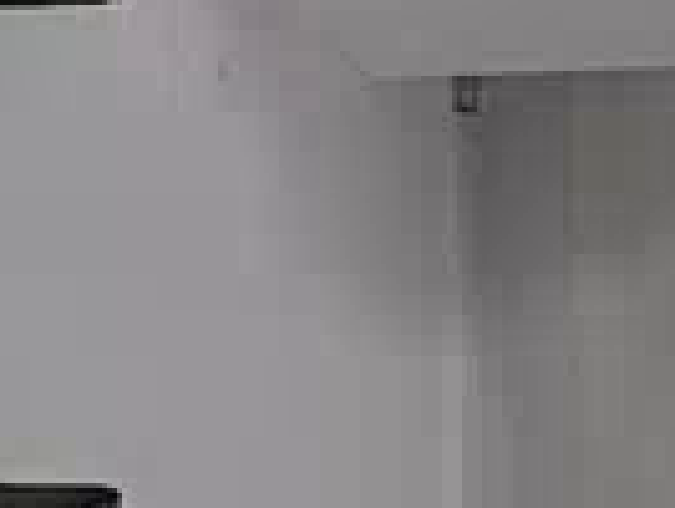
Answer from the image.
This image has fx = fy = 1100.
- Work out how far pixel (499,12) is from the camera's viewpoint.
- Roughly 25.6 in
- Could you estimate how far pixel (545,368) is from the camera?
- Roughly 39.6 in
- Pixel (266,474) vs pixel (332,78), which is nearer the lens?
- Pixel (266,474)
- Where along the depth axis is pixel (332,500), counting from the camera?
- Roughly 28.8 in
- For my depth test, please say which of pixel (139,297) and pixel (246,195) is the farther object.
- Pixel (246,195)
